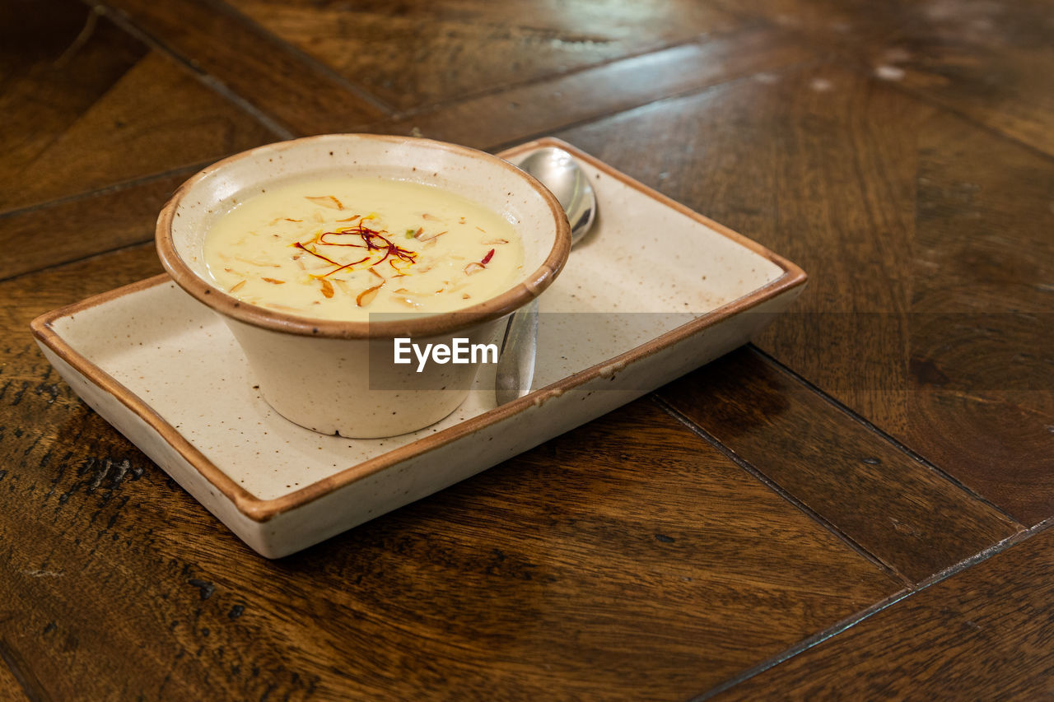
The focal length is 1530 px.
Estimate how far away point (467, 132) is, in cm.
52.4
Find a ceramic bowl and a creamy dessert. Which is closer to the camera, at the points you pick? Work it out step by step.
Ceramic bowl: at (356, 352), depth ≈ 34.1 cm
Creamy dessert: at (362, 250), depth ≈ 37.6 cm
Depths: 34.1 < 37.6
Closer: ceramic bowl
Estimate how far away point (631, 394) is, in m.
0.387
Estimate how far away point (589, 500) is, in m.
0.360
